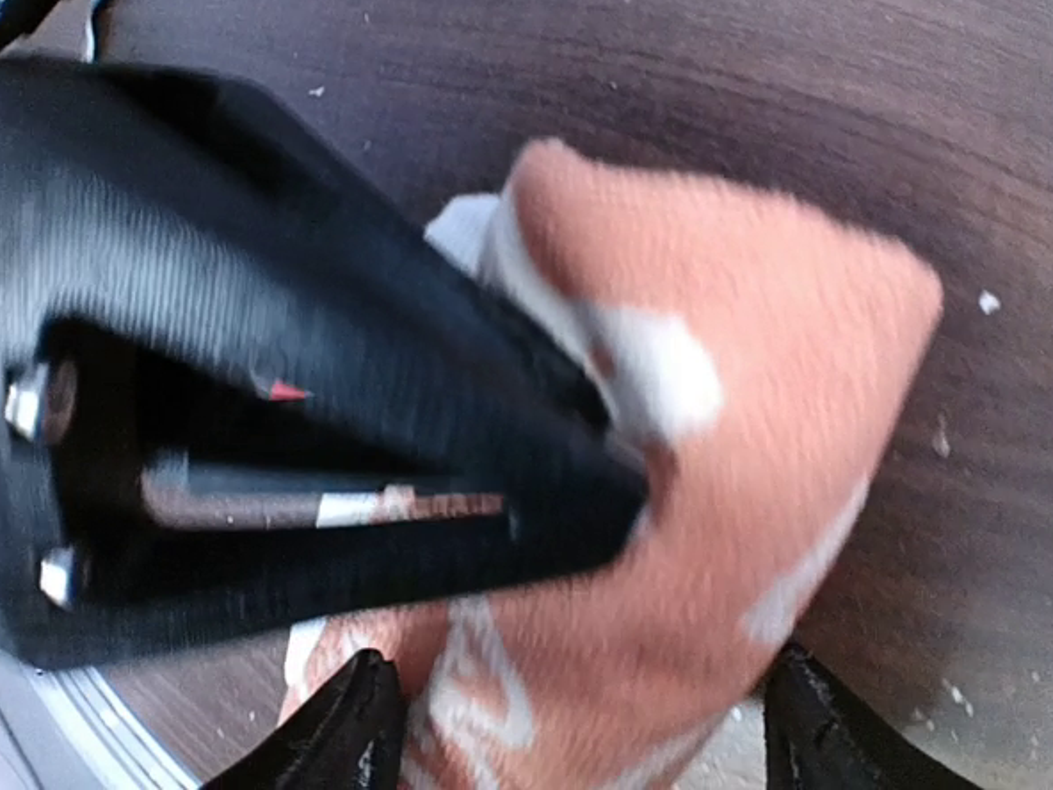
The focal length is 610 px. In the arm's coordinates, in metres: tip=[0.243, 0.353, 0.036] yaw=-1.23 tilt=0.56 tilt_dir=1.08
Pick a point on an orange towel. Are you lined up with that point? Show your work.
Orange towel: pixel (751, 331)
Spot straight below the gripper: (578, 682)
Gap right in the image ≈ 0.028 m
Gap up in the image ≈ 0.058 m
Image right, in the arm's axes = (cos(yaw), sin(yaw)) = (cos(-1.23), sin(-1.23)) = (0.334, -0.942)
Image up, in the arm's axes = (-sin(yaw), cos(yaw)) = (0.942, 0.334)
Move = gap right × image right + gap up × image up = 0.028 × (0.334, -0.942) + 0.058 × (0.942, 0.334) = (0.064, -0.007) m
Goal = tip + move = (0.243, 0.353) + (0.064, -0.007) = (0.307, 0.346) m
Length of the move = √(0.064² + (-0.007)²) = 0.064 m
Lined up (within 0.02 m)? 0.064 ≥ 0.02, so no
